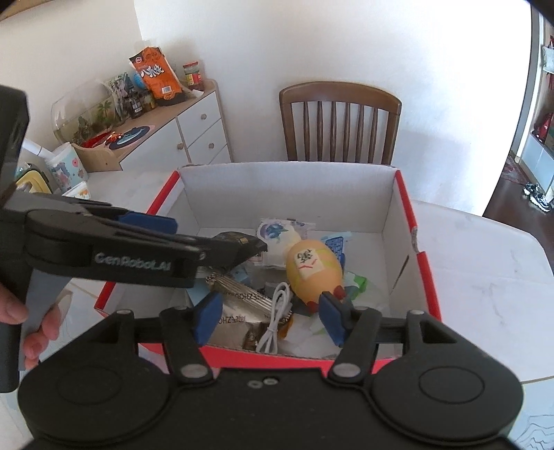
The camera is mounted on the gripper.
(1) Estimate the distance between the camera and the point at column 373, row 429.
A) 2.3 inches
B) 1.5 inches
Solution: B
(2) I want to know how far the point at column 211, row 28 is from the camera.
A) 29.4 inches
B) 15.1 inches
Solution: A
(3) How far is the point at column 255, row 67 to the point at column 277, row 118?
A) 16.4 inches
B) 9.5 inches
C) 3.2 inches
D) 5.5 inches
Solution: B
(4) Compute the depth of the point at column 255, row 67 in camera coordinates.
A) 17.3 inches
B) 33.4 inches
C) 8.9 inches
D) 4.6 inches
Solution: B
